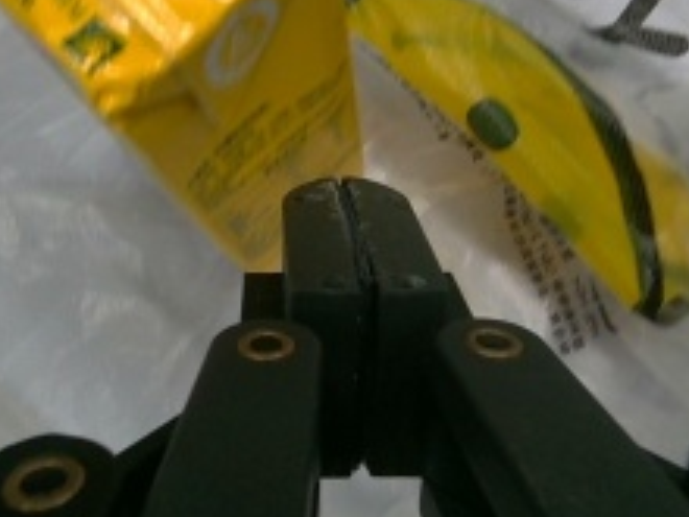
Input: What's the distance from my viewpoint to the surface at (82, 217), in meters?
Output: 0.196 meters.
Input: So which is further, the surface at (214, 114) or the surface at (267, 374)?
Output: The surface at (214, 114).
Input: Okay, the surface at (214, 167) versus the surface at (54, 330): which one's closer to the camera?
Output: The surface at (214, 167).
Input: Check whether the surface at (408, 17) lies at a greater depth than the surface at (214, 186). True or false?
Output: True.
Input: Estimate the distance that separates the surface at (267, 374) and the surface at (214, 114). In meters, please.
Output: 0.049 meters.
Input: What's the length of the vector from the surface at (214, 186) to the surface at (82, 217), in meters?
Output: 0.093 meters.
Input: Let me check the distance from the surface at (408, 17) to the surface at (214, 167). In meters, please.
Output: 0.065 meters.
